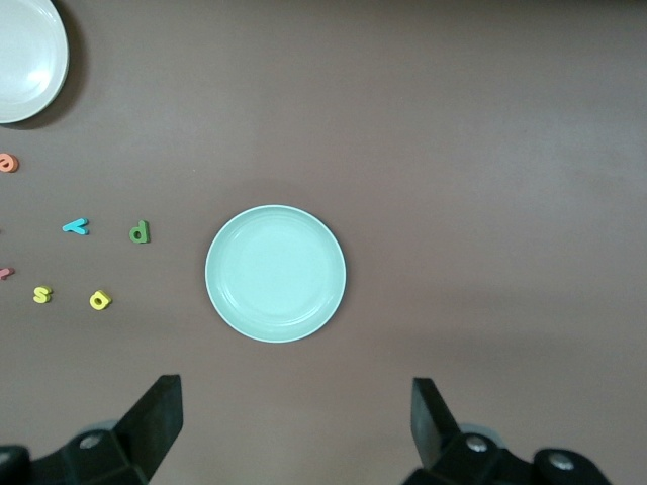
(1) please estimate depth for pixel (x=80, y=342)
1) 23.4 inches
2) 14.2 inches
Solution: 1
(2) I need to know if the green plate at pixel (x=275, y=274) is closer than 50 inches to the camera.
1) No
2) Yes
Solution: 2
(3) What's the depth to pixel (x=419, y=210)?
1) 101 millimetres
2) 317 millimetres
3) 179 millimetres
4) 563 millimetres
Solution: 4
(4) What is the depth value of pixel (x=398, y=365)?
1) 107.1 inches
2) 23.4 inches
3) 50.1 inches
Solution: 2
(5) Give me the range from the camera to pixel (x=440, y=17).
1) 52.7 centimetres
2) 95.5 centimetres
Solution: 1
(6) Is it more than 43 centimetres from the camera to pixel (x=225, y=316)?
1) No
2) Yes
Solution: 2
